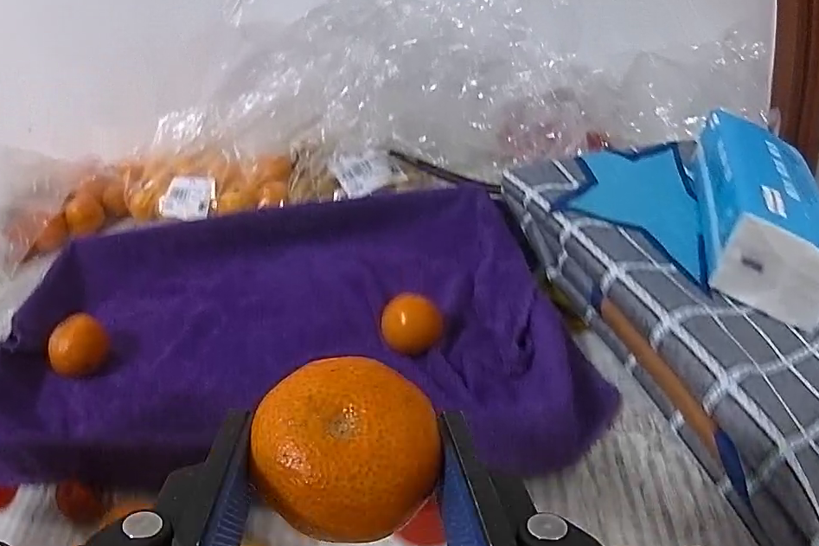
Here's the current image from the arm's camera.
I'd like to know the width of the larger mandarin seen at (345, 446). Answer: About 39 millimeters.
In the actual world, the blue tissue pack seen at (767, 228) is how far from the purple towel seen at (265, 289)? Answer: About 314 millimeters.
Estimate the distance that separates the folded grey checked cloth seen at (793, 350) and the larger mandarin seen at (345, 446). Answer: About 280 millimeters.
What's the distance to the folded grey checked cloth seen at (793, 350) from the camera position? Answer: About 221 millimeters.
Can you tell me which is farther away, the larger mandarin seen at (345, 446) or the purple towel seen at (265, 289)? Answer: The purple towel.
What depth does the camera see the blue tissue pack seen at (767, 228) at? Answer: About 215 millimeters.
